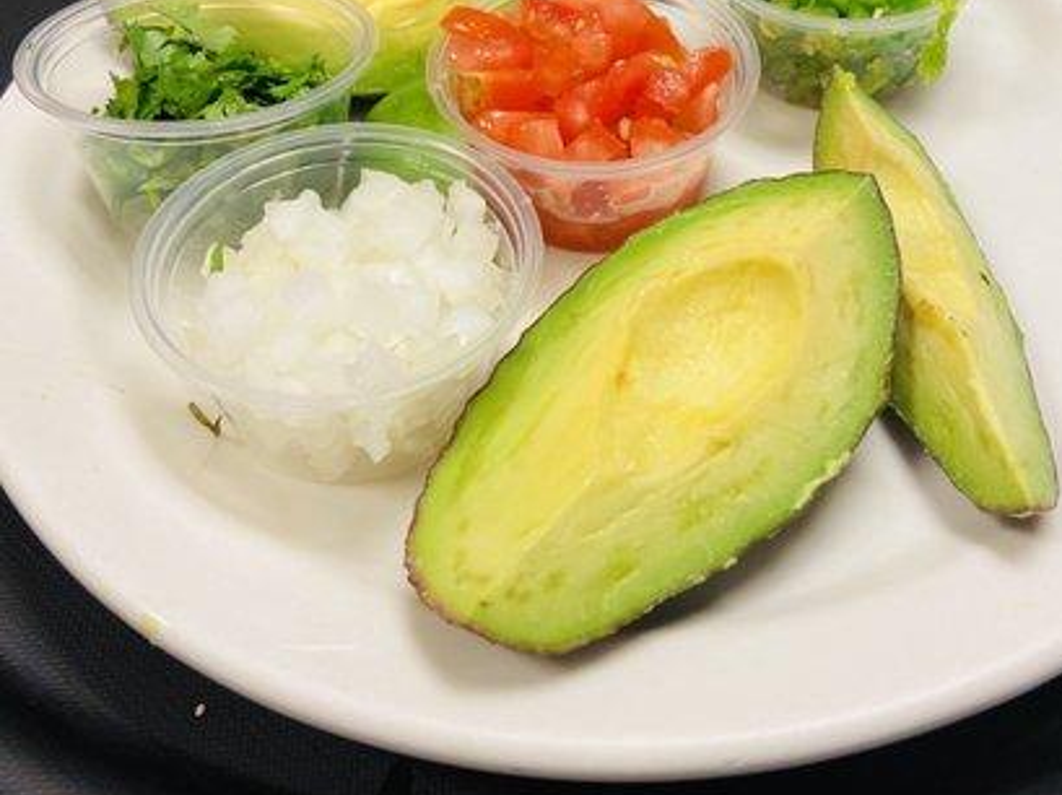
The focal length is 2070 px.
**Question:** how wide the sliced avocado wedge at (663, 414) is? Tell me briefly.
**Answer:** 49 mm wide.

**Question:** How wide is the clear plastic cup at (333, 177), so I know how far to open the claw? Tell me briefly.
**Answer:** Probably around 65 mm.

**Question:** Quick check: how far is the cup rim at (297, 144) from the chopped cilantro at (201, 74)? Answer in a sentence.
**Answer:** I'd say 27 mm.

